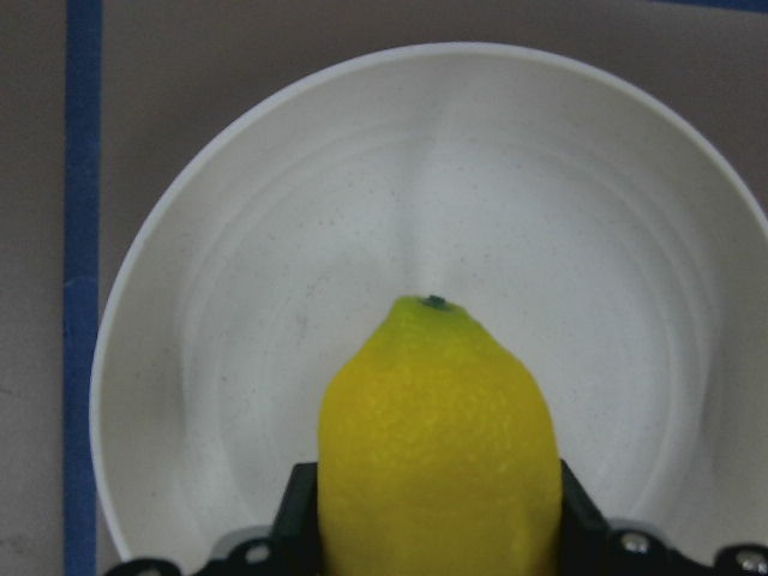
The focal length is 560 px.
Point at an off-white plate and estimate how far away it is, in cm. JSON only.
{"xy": [505, 180], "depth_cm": 16.9}
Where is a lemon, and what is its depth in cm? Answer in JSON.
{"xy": [438, 462], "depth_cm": 12.4}
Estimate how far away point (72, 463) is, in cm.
17.2
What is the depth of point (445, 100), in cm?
15.4
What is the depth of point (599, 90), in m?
0.15
